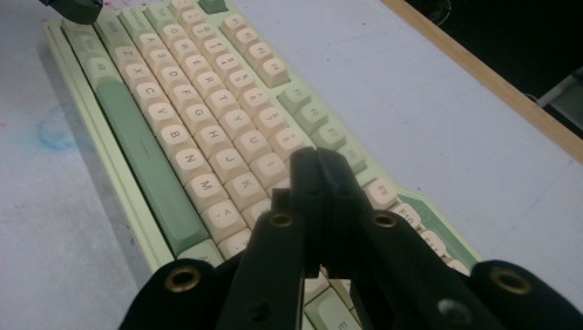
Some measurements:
Could you estimate how far the keyboard seen at (201, 110) is from the camera? A rough figure will do. Reply in plain English.
=> That's 18 centimeters.
What's the camera depth reading for the green space bar seen at (162, 190)? A rough figure will do. Reply in plain English.
=> About 15 centimeters from the camera.
Estimate depth: the faint blue stain seen at (55, 135). A rough figure will do. Reply in plain English.
=> 18 centimeters from the camera.
